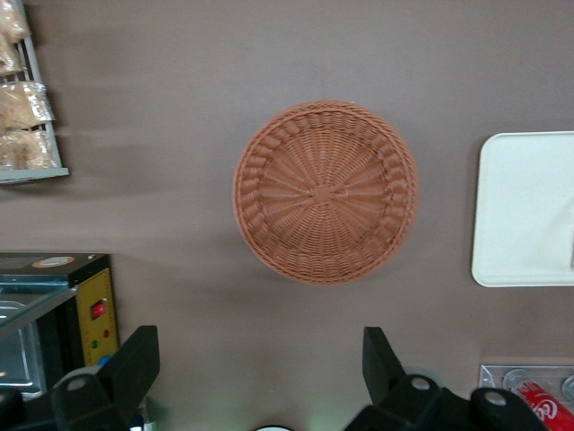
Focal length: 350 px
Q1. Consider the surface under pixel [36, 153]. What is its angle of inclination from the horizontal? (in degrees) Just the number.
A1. 13

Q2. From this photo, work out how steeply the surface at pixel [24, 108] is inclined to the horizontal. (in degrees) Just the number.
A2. 5

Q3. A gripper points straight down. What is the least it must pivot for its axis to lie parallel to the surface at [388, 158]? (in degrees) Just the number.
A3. 35

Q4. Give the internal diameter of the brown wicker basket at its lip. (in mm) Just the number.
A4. 277

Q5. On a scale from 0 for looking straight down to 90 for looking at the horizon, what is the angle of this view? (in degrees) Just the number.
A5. 11

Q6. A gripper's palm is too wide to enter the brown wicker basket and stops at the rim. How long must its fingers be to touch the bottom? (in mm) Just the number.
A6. 45

